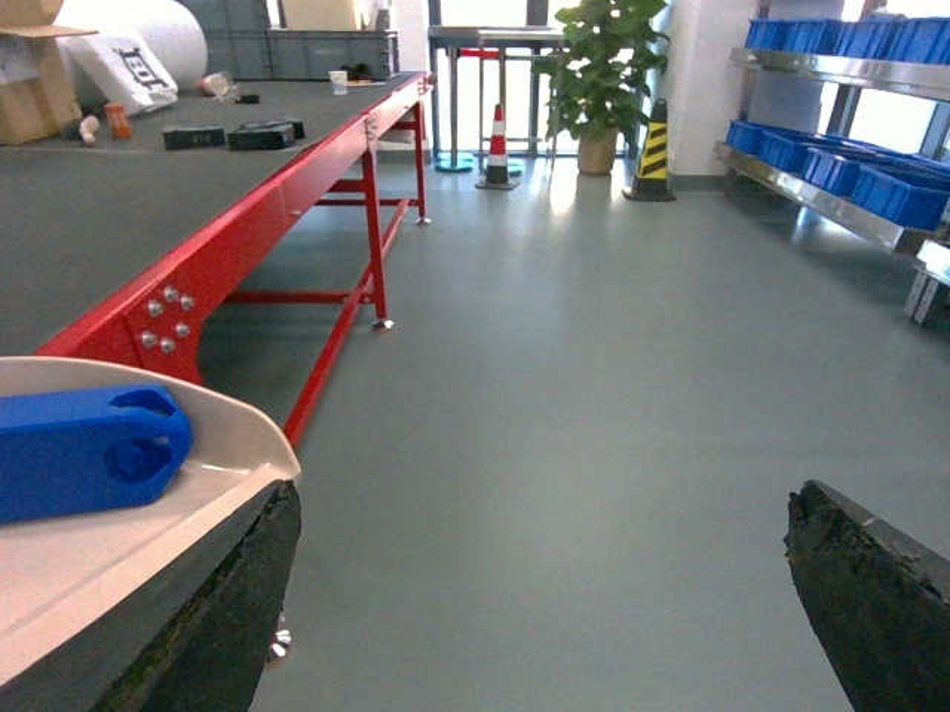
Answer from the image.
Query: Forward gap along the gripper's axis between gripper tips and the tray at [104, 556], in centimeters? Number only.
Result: 9.0
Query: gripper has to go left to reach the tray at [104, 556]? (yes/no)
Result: Yes.
